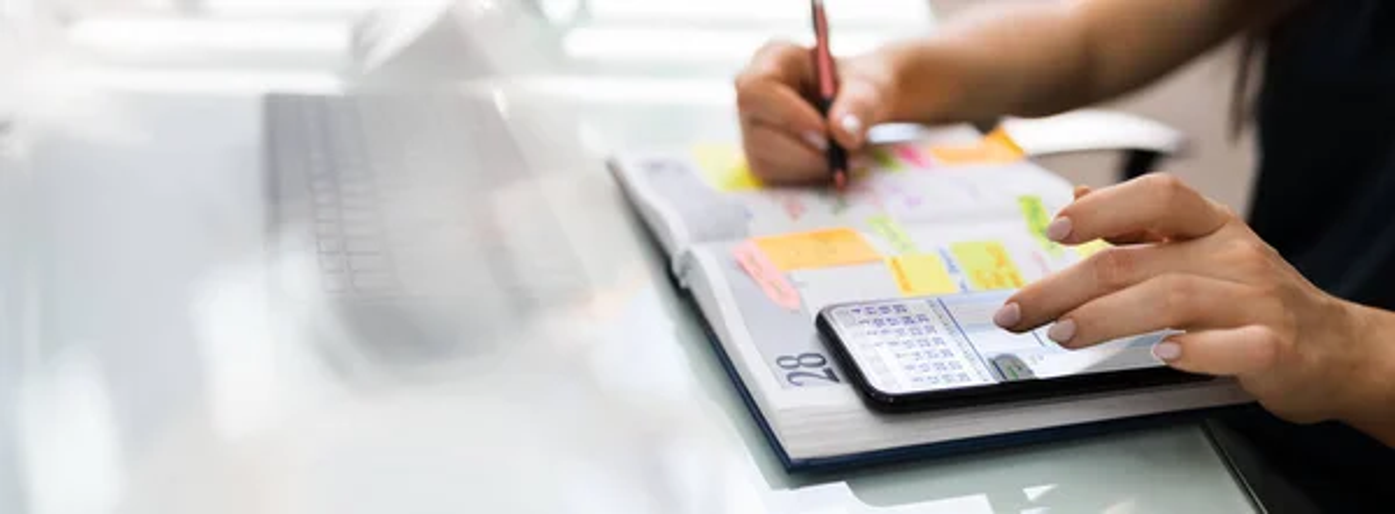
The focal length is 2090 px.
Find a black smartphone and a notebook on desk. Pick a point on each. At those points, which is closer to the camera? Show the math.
Black smartphone: at (975, 357), depth ≈ 77.2 cm
Notebook on desk: at (870, 257), depth ≈ 85.2 cm
Depths: 77.2 < 85.2
Closer: black smartphone
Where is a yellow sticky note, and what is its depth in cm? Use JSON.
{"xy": [817, 250], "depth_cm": 85.7}
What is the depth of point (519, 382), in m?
0.79
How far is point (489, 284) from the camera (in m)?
0.86
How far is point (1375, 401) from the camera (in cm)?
77.6
